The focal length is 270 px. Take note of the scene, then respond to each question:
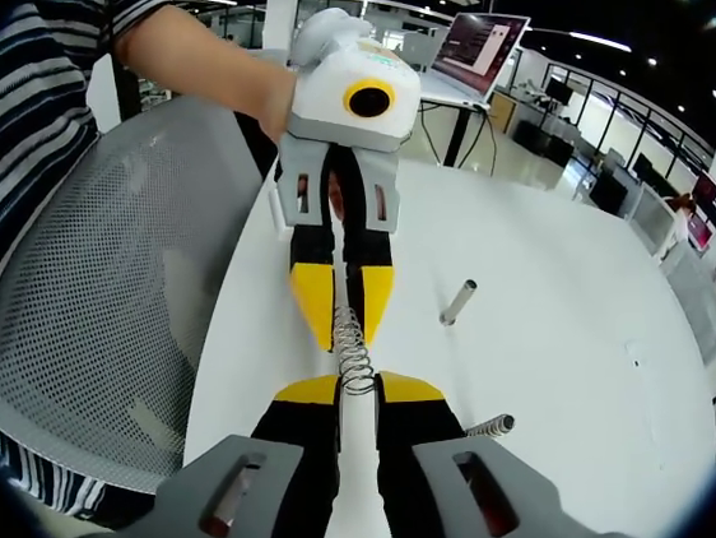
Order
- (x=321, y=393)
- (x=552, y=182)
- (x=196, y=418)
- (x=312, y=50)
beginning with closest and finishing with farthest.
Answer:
(x=321, y=393) → (x=312, y=50) → (x=196, y=418) → (x=552, y=182)

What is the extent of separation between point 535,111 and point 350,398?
5.218m

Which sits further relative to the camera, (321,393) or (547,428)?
(547,428)

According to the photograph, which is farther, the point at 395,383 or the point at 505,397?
the point at 505,397

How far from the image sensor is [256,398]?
0.608ft

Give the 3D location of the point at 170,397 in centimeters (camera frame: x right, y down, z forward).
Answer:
(-15.8, 11.1, 17.0)

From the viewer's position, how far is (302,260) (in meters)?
0.145

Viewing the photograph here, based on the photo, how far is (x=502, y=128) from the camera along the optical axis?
3827mm

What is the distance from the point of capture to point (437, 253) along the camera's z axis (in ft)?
1.094

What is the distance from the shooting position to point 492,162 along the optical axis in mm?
2861

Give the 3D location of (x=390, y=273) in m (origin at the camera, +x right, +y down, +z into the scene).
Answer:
(0.020, 0.003, 0.163)

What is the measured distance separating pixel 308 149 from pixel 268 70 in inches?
3.92

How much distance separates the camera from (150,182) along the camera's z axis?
19.7 cm

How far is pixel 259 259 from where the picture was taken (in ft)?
0.932

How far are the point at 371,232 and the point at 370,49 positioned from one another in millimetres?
110

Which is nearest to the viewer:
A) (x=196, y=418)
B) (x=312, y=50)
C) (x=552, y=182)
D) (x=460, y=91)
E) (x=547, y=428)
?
(x=312, y=50)

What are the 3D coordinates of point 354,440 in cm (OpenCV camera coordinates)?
(-0.1, 13.0, 17.5)

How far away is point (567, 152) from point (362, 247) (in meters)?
5.325

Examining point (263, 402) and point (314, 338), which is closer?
point (263, 402)

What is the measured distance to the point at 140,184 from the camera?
185mm

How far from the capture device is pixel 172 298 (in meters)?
0.212

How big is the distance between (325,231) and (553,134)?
5.304 metres

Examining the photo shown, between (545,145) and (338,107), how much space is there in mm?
5164
